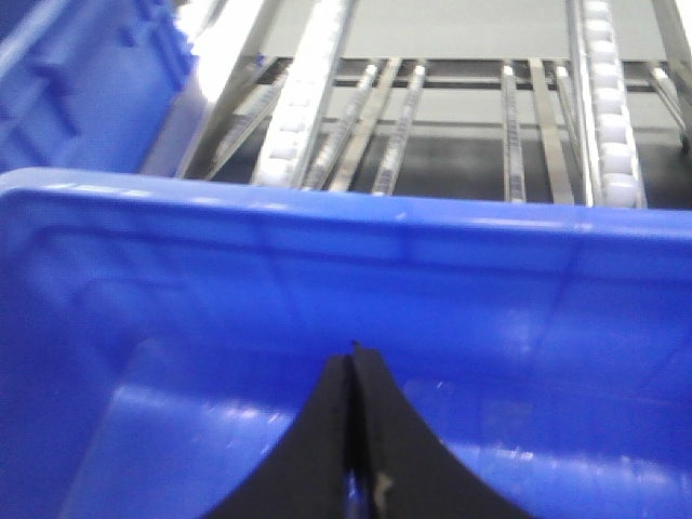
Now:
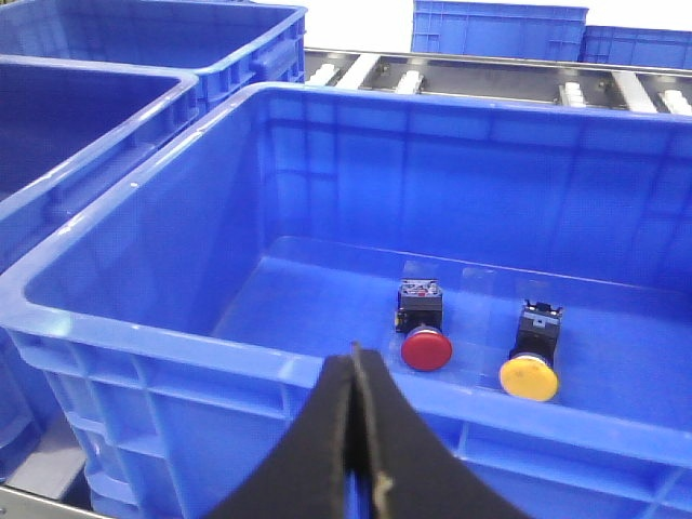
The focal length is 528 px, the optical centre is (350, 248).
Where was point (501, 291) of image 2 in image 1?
[459, 428]
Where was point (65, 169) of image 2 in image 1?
out of view
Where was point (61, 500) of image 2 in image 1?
out of view
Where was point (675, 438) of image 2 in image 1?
out of view
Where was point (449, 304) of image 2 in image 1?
hidden
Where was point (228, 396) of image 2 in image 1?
out of view
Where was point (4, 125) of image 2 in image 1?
out of view
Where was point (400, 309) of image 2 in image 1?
out of view
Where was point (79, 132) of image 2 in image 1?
out of view
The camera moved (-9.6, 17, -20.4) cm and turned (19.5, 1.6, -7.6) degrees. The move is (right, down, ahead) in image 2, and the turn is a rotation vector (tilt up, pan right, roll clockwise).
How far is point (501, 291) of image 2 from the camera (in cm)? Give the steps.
In image 1: (459, 428)
Lens distortion: small
With the camera's turn undone = (459, 428) rotated by (-19.5, -1.6, 7.6) degrees = (422, 679)
Shift in y = 679 - 291 = 388 px
Pixels from centre = 679 - 248 = 431 px
Depth = (focal length * move down - pixels from centre * move ahead) / shift = (528 * 17 - 431 * (-20.4)) / 388 = (8976 - (-8792.4)) / 388 = 17768.4 / 388 = 45.8 cm
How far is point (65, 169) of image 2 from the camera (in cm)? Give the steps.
In image 1: out of view, so can't triangulate
Depth ~ 32.7 cm
